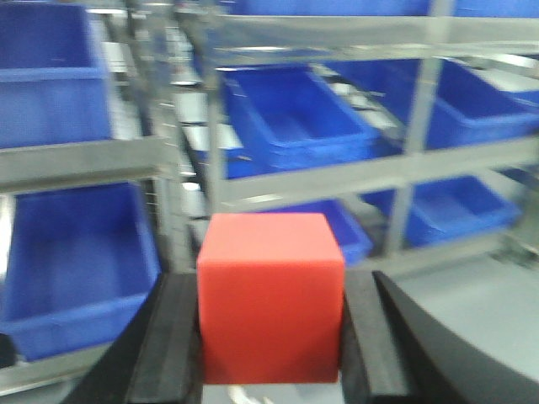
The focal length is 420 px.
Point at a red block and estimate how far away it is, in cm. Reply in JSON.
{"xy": [272, 267], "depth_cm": 9.1}
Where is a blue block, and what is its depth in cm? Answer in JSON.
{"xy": [354, 243], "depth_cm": 143.6}
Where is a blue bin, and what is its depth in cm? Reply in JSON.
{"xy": [82, 267], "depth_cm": 125.7}
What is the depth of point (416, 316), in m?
0.09
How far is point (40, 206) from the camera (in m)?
1.25
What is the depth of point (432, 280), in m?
1.53
